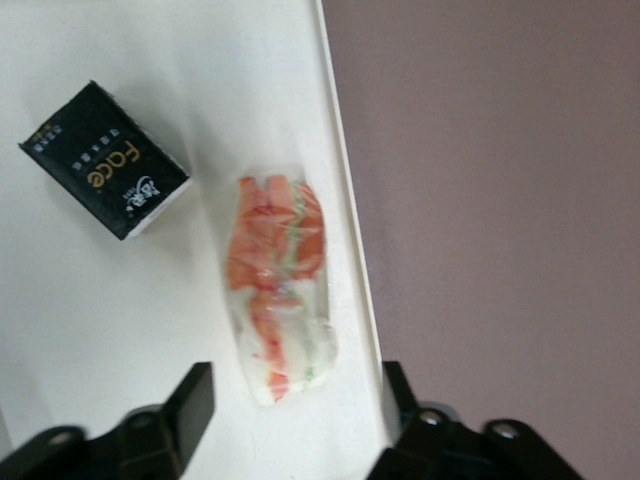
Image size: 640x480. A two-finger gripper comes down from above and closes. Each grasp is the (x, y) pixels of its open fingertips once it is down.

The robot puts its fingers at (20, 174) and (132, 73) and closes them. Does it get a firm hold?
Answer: Yes

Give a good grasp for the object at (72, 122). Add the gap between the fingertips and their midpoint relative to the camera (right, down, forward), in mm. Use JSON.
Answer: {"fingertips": [[73, 209], [166, 122]], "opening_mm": 77, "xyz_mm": [-123, -45, 231]}

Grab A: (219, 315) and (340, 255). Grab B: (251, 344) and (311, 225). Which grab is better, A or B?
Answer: A

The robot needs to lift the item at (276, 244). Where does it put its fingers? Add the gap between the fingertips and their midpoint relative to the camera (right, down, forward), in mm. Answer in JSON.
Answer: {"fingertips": [[213, 304], [342, 284]], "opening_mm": 85, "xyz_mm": [-29, 35, 254]}

